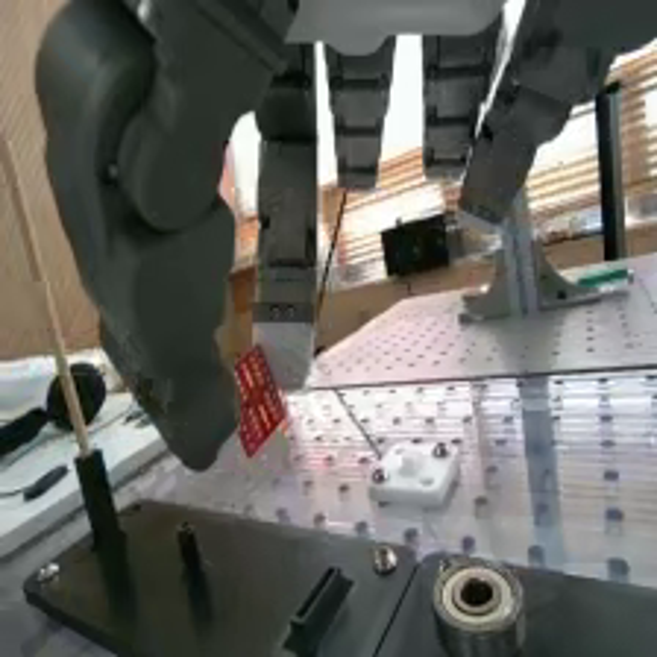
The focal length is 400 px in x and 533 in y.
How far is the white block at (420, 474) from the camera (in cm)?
20.2
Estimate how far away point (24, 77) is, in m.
2.183
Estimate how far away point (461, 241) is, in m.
2.421
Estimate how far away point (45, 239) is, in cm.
220.8
